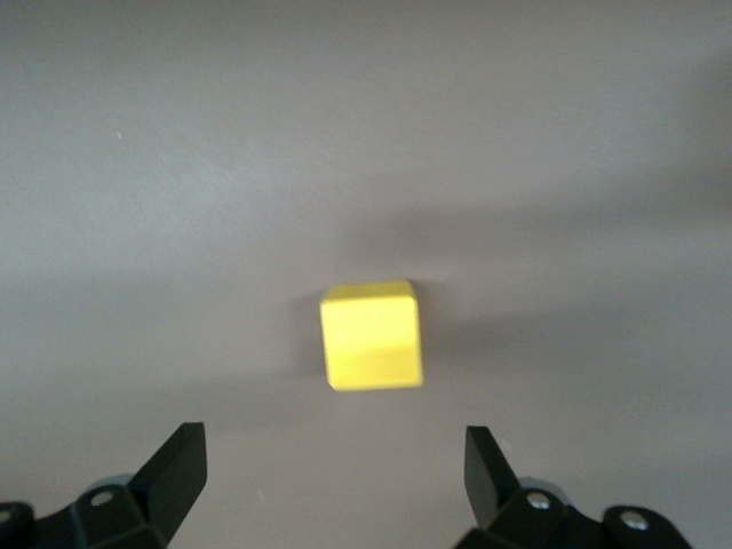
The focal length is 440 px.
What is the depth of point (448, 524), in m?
0.300
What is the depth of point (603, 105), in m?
0.250
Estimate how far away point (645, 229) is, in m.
0.261
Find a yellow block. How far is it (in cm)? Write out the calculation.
Position in the image: (370, 320)
Edge pixels: (324, 340), (418, 332)
Size in the image = sqrt((418 - 324)^2 + (340 - 332)^2) = 94 px
True size: about 4.9 cm
Depth = focal length * true size / size in the image = 440 * 4.9 / 94 = 22.9 cm
